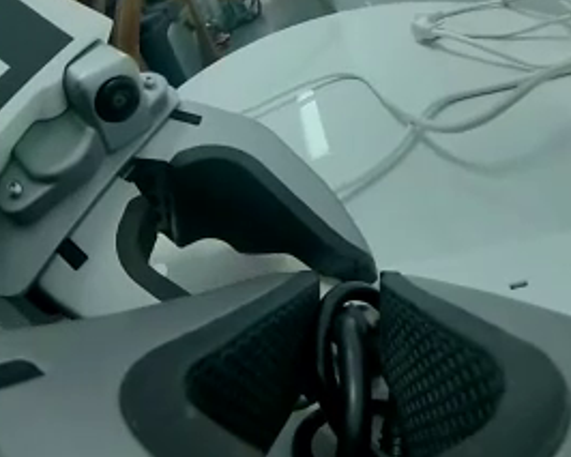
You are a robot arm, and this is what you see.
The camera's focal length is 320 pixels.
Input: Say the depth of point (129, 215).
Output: around 11.6cm
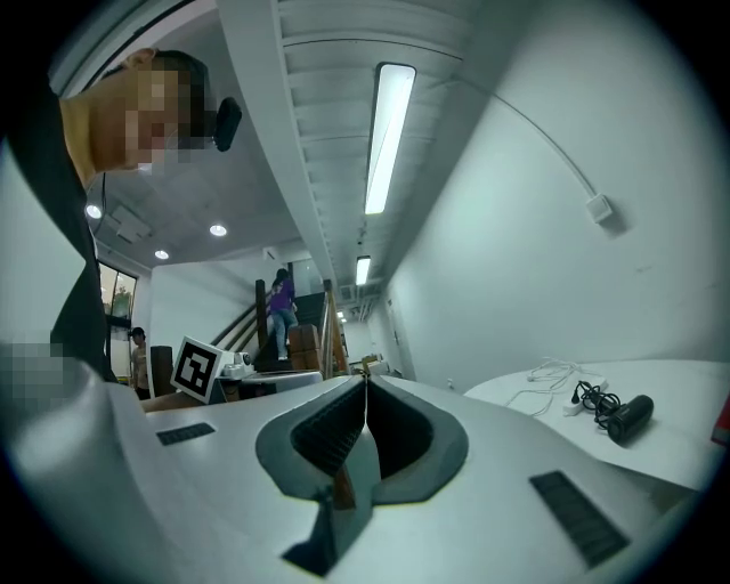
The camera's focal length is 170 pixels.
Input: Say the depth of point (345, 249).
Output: around 277.0cm
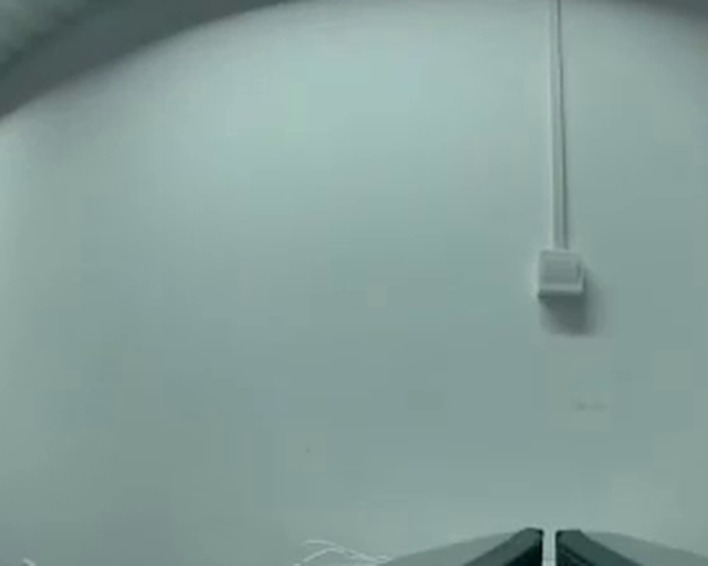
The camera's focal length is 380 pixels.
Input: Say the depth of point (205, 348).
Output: around 95.1cm
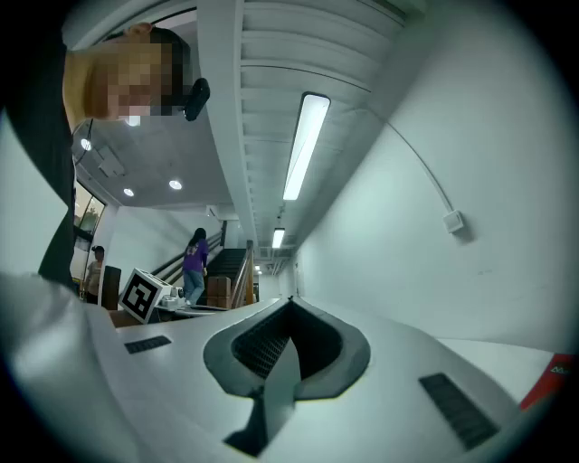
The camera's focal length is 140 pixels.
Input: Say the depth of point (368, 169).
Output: around 105.4cm
